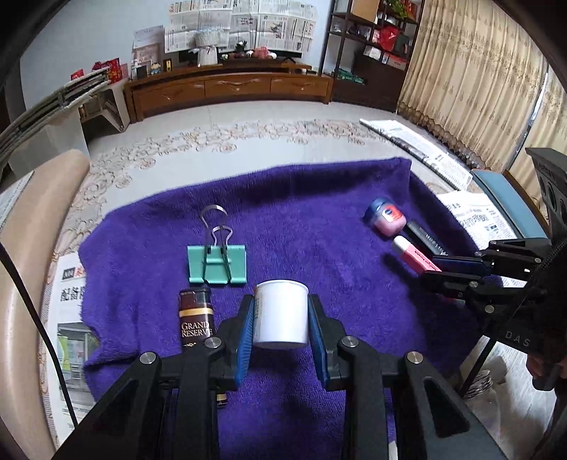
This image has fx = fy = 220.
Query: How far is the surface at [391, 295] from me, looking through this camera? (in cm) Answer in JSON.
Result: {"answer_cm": 15.9}
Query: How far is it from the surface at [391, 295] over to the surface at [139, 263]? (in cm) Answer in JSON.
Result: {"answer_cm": 20.3}
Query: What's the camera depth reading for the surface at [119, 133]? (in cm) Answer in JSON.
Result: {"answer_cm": 121.3}
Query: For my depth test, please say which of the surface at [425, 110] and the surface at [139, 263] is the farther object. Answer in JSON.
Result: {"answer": "surface at [425, 110]"}
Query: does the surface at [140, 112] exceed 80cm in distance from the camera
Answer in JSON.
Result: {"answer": true}
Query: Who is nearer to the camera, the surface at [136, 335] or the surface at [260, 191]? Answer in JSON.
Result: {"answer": "surface at [136, 335]"}
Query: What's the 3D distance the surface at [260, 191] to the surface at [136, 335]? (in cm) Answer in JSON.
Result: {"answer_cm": 15.4}
